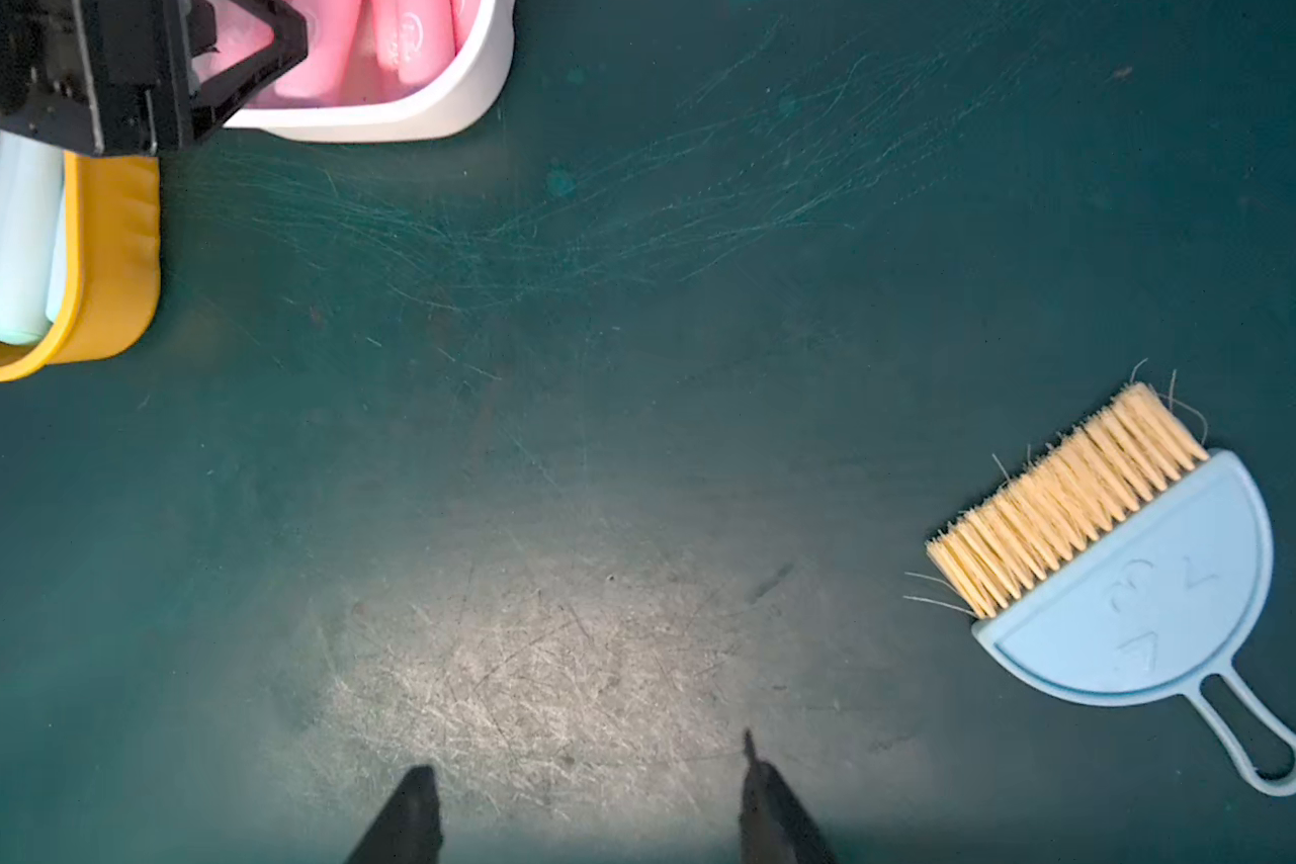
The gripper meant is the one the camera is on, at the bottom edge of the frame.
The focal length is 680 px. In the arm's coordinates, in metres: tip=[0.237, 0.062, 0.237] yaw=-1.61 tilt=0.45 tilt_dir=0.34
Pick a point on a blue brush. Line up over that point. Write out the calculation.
Blue brush: pixel (1129, 571)
Going straight down, the gripper lands at: (668, 523)
Error right in the picture ≈ 0.193 m
Error up in the picture ≈ -0.011 m
Picture right, in the arm's axes = (cos(yaw), sin(yaw)) = (cos(-1.61), sin(-1.61)) = (-0.039, -0.999)
Picture up, in the arm's axes = (-sin(yaw), cos(yaw)) = (0.999, -0.039)
Move = error right × picture right + error up × picture up = 0.193 × (-0.039, -0.999) + (-0.011) × (0.999, -0.039) = (-0.019, -0.192) m
Goal = tip + move = (0.237, 0.062) + (-0.019, -0.192) = (0.218, -0.130) m
Distance to move = √((-0.019)² + (-0.192)²) = 0.193 m
Lined up before the move (within 0.02 m)? 0.193 ≥ 0.02, so no
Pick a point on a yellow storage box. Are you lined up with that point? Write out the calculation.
Yellow storage box: pixel (108, 278)
Going straight down, the gripper lands at: (668, 523)
Error right in the picture ≈ -0.259 m
Error up in the picture ≈ 0.107 m
Picture right, in the arm's axes = (cos(yaw), sin(yaw)) = (cos(-1.61), sin(-1.61)) = (-0.039, -0.999)
Picture up, in the arm's axes = (-sin(yaw), cos(yaw)) = (0.999, -0.039)
Move = error right × picture right + error up × picture up = -0.259 × (-0.039, -0.999) + 0.107 × (0.999, -0.039) = (0.117, 0.255) m
Goal = tip + move = (0.237, 0.062) + (0.117, 0.255) = (0.354, 0.317) m
Distance to move = √(0.117² + 0.255²) = 0.281 m
Lined up (within 0.02 m)? 0.281 ≥ 0.02, so no
